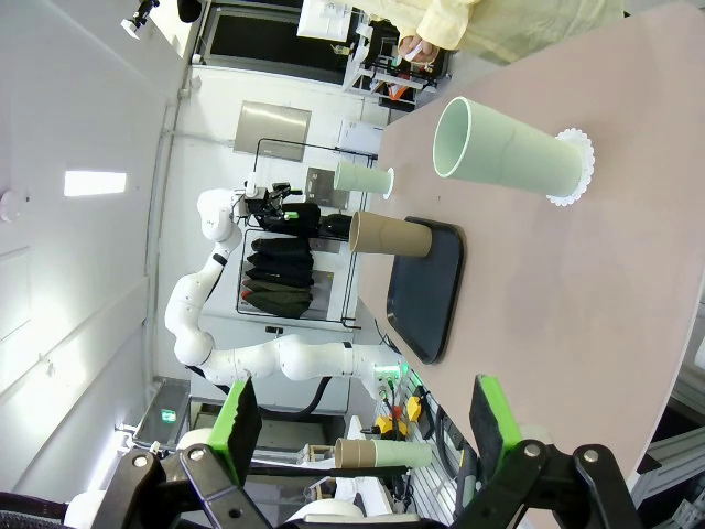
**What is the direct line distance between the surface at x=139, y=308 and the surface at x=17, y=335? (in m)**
It's about 2.33 m.

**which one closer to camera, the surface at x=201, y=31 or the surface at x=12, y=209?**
Closer: the surface at x=12, y=209

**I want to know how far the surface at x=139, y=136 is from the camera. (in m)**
3.19 m or so.

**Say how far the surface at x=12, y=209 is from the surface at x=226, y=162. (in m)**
Looks like 2.93 m.

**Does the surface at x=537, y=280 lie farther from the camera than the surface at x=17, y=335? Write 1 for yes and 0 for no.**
0

